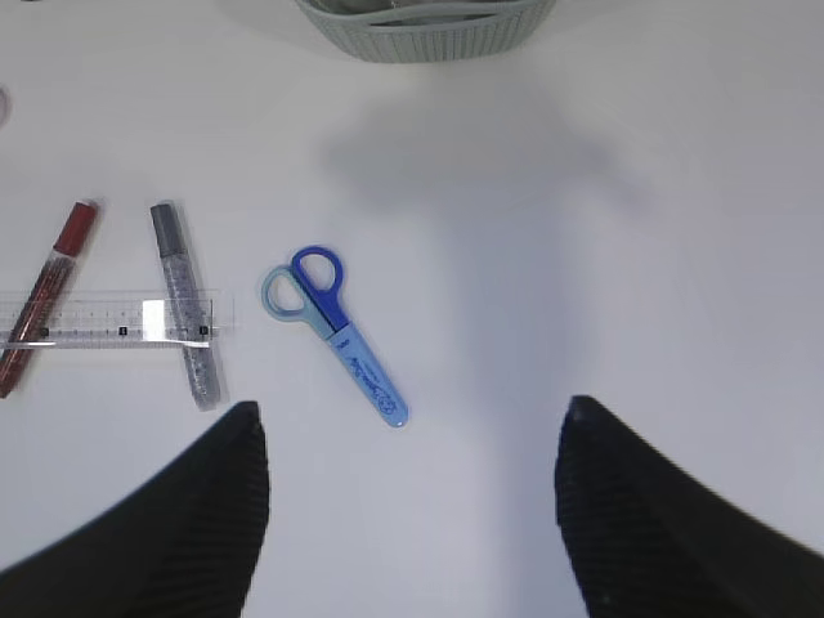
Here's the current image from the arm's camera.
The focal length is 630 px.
Query: How far off are the gripper fingertips from the blue scissors @ [339, 332]? Use millimetres.
Result: 266
